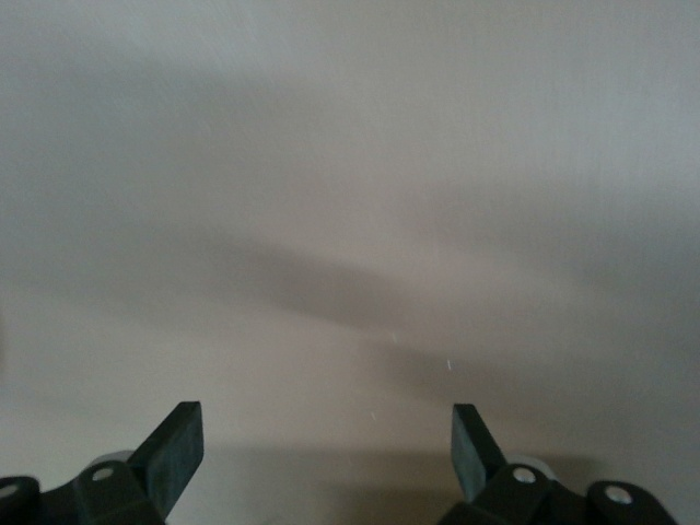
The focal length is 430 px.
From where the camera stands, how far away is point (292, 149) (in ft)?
0.698

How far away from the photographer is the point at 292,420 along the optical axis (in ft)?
0.884

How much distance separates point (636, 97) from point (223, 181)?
20.0 cm

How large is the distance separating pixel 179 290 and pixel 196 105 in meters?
0.104

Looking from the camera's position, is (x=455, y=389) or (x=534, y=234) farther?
(x=455, y=389)

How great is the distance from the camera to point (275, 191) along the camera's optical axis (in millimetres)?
221

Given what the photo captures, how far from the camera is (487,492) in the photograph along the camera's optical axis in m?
0.098

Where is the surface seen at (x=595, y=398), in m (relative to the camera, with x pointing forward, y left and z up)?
(0.240, -0.138, -0.075)

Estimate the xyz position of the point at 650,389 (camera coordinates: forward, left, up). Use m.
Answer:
(0.235, -0.166, -0.069)

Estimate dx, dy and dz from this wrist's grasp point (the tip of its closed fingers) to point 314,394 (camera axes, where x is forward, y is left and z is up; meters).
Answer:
(0.097, 0.014, -0.016)

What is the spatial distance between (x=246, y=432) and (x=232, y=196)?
155 mm

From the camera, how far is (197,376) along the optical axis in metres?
0.267

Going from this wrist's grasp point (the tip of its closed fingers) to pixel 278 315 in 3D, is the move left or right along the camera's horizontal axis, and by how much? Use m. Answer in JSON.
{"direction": "left", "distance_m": 0.033}

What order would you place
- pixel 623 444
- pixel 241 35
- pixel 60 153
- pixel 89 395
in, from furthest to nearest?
pixel 89 395, pixel 623 444, pixel 60 153, pixel 241 35

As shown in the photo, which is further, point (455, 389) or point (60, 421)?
point (60, 421)

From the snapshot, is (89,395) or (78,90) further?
(89,395)

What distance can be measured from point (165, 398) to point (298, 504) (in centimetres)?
11.7

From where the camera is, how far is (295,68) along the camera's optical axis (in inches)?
7.87

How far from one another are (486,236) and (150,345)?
210 millimetres

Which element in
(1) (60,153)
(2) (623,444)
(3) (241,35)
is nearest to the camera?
(3) (241,35)

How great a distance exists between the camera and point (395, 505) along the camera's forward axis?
28.4 centimetres

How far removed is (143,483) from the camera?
0.362 feet

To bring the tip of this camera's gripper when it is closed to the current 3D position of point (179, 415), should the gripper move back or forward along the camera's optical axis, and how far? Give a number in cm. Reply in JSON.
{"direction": "back", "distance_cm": 2.8}

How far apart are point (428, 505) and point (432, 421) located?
2.72 inches

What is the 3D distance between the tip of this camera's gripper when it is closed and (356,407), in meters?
0.100

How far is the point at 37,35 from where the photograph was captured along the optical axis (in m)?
0.208

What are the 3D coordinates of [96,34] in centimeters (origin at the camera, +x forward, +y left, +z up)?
(20.5, 12.5, 11.4)
